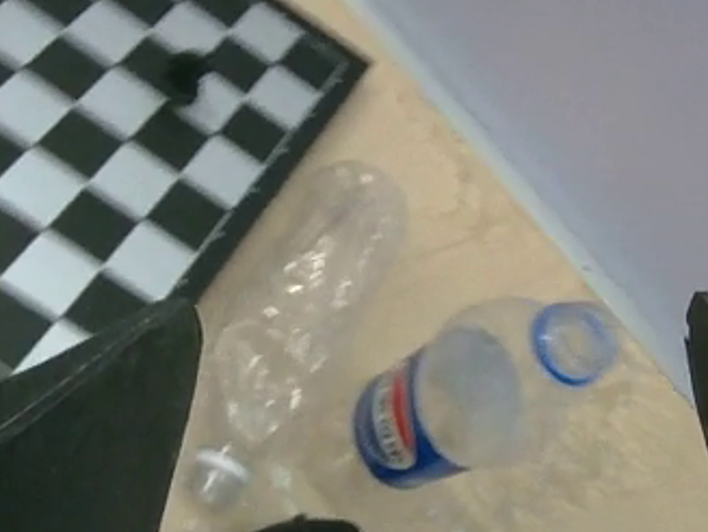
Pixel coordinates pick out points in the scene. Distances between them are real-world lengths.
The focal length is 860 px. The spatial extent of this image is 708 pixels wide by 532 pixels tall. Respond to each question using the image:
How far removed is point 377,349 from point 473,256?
100 mm

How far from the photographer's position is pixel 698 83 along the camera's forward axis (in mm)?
488

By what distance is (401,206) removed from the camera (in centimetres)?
52.5

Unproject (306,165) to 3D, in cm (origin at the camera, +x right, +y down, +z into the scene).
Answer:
(-3.0, -6.6, 56.1)

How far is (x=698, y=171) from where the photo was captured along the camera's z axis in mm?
522

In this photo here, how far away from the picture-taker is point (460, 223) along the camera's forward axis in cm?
58.4

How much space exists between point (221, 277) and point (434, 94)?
22.3cm

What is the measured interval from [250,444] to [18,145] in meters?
0.205

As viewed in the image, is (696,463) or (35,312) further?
(696,463)

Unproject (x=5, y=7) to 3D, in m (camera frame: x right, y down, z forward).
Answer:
(-0.202, -0.151, 0.510)

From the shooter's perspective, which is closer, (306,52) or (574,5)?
(574,5)

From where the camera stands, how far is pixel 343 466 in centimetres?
49.2

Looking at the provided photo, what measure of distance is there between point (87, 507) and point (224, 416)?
0.377m

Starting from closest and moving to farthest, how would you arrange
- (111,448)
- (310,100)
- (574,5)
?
(111,448)
(574,5)
(310,100)

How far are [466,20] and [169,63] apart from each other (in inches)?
8.46

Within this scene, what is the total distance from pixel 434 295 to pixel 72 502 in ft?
1.502

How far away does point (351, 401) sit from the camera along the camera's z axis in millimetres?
508

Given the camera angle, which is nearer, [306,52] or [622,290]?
[306,52]

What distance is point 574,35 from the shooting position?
1.753ft

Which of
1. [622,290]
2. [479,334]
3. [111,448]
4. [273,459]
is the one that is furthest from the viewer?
[622,290]

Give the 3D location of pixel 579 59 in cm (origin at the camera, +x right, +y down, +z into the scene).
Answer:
(14.8, -13.6, 54.1)

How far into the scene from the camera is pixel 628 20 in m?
0.500

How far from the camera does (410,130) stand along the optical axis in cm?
60.1
